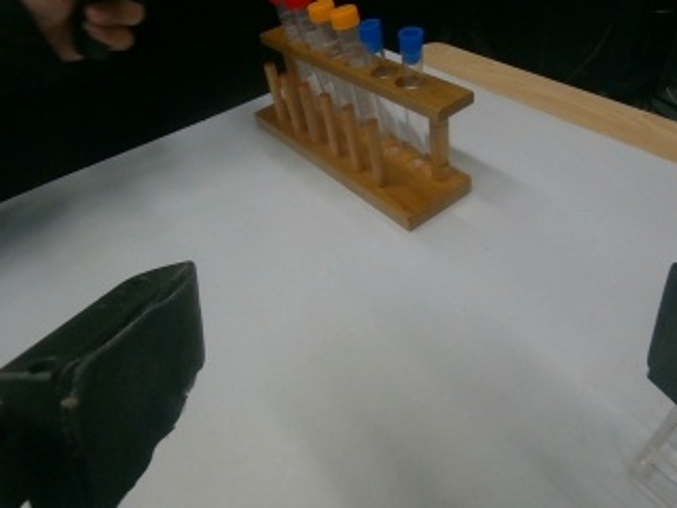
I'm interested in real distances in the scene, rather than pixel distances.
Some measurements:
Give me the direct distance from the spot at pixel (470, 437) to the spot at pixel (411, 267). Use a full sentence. The distance separating the spot at pixel (470, 437) and the spot at pixel (411, 267) is roughly 12.2 centimetres.
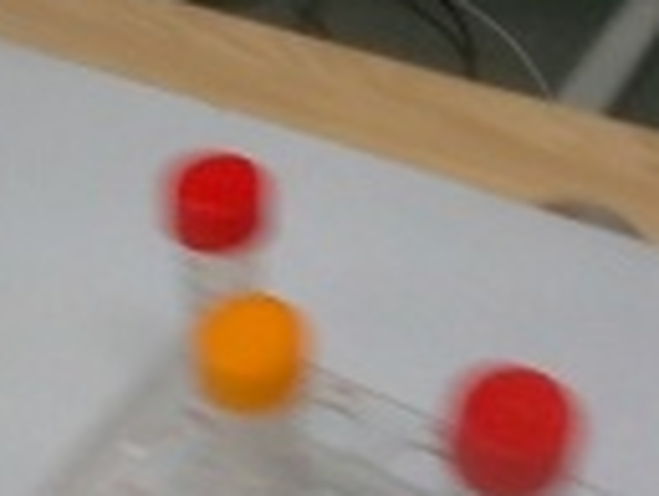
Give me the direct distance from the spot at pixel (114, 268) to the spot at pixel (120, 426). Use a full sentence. The distance separating the spot at pixel (114, 268) and the spot at pixel (120, 426) is roughly 15.2 centimetres.
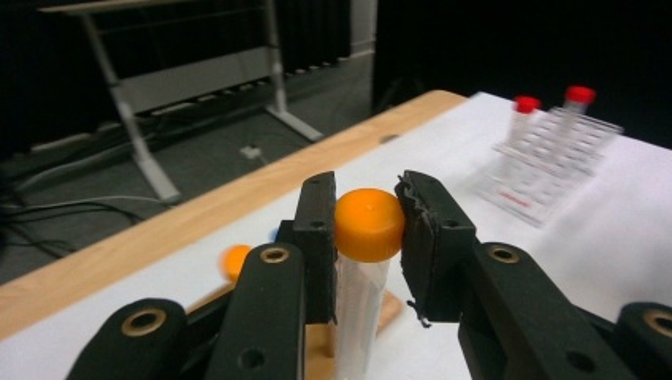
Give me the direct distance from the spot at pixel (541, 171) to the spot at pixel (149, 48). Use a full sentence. The distance separating the spot at pixel (541, 171) and the spot at pixel (149, 48) is roughly 188.8 centimetres.
